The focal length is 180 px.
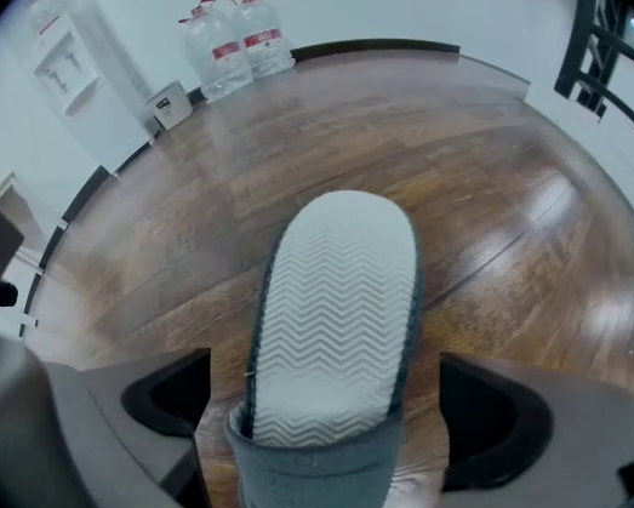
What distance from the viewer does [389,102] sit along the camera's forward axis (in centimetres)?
32.8

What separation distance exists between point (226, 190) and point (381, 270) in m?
0.257

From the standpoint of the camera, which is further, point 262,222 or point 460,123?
point 460,123

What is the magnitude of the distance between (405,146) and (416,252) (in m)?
0.219

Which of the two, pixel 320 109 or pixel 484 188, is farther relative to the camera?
pixel 320 109

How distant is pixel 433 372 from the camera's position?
0.107 m

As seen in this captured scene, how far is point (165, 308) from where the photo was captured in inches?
7.08

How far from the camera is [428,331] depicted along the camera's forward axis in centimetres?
12.2

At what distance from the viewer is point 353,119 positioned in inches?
11.82

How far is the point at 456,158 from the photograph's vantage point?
21.0 cm

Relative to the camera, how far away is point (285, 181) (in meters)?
0.238

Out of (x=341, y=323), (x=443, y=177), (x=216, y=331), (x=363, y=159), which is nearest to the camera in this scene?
(x=341, y=323)

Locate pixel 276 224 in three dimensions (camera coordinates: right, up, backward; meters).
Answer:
(-0.045, 0.033, -0.203)

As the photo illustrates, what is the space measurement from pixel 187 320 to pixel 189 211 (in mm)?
175

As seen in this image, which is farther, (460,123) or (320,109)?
(320,109)

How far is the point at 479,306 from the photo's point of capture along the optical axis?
0.400 ft

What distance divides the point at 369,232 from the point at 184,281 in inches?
8.31

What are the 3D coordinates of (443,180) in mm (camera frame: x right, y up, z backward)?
(156, 95, -193)

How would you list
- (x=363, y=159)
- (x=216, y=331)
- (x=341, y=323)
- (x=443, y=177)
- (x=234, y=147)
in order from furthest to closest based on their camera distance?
(x=234, y=147) > (x=363, y=159) > (x=443, y=177) > (x=216, y=331) > (x=341, y=323)

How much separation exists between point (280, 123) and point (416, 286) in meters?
0.413

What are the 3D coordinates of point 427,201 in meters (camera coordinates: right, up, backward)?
(0.121, 0.060, -0.181)

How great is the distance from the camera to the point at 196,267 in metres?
0.198

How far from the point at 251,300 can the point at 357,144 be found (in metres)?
0.256
